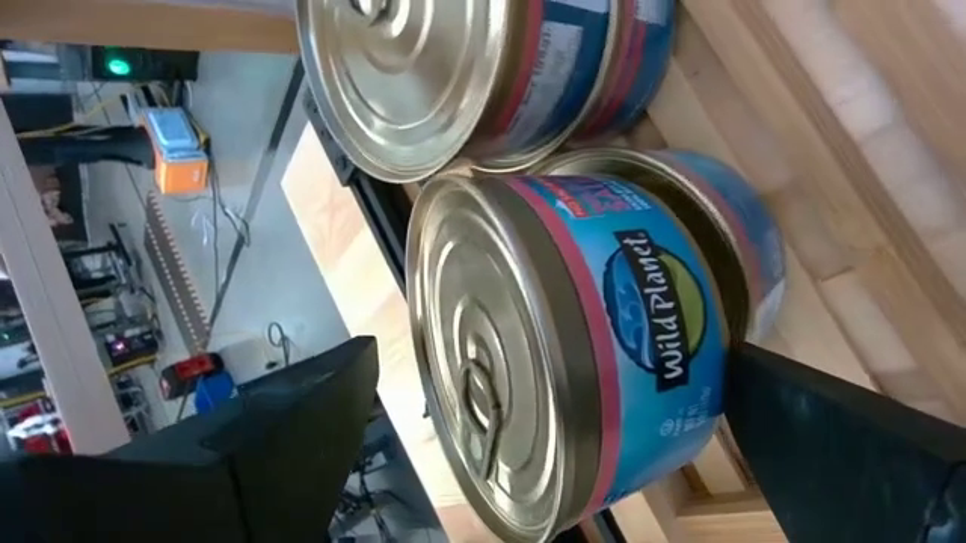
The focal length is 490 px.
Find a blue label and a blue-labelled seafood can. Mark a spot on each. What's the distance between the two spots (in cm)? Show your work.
Blue label: pixel (649, 284), depth ≈ 9.5 cm
Blue-labelled seafood can: pixel (444, 77), depth ≈ 11.4 cm
Offset across the image ≈ 6.3 cm
Depth offset = 11.4 - 9.5 = 1.9 cm
Straight-line distance = √(offset across the image² + depth offset²) = √(6.3² + 1.9²) = 6.6 cm
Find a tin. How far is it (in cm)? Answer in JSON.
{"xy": [652, 44], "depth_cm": 13.9}
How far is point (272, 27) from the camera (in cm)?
19.4
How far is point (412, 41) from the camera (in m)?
0.117
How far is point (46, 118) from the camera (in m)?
2.842
